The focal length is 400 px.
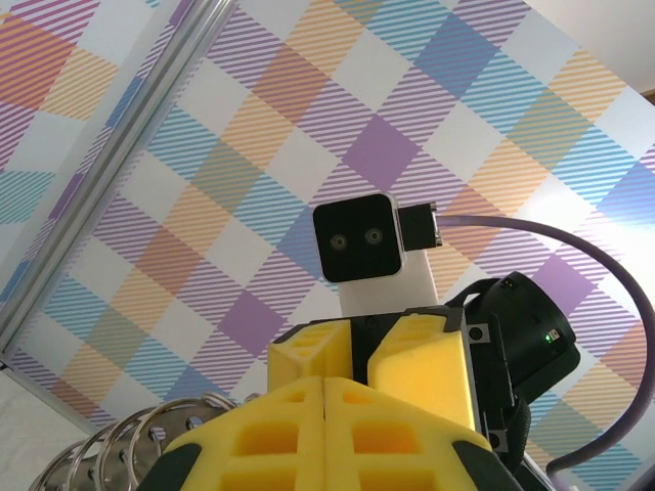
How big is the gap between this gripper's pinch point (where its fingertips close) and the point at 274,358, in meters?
0.048

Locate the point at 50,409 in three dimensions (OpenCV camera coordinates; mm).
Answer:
(-444, 267, 651)

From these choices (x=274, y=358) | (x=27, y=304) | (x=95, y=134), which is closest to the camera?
(x=274, y=358)

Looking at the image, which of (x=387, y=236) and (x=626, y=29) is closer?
(x=387, y=236)

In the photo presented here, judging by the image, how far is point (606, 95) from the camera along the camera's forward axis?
573mm

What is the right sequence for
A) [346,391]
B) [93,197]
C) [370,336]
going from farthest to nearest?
[93,197], [370,336], [346,391]

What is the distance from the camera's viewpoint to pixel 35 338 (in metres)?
0.724

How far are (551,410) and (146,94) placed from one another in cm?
82.7

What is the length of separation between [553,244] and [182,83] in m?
0.630

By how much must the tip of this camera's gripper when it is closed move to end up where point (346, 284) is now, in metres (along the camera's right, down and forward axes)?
(0.012, -0.016, 0.113)

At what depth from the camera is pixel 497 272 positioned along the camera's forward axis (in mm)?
635

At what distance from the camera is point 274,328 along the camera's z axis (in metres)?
0.684

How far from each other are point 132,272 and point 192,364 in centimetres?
19.2

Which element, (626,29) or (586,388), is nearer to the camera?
(586,388)

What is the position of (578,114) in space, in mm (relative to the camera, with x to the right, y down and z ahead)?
(376, -195, 582)

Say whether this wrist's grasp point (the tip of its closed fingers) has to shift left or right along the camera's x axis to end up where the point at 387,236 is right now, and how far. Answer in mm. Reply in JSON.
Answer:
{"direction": "right", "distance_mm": 31}

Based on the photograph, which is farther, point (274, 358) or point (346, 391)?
point (274, 358)

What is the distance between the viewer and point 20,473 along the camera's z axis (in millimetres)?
549

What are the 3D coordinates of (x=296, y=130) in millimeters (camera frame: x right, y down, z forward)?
(-40, -182, 626)

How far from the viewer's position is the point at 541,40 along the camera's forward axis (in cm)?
57.0

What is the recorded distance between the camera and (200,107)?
633 millimetres

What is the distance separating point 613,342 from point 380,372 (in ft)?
2.318

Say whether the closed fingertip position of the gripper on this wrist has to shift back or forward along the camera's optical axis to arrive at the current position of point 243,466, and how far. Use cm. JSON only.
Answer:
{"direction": "back", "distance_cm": 3.4}

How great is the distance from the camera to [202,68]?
2.043 ft

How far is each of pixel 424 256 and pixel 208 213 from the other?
525 mm

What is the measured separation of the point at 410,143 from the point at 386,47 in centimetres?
14.6

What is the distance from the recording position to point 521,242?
0.624m
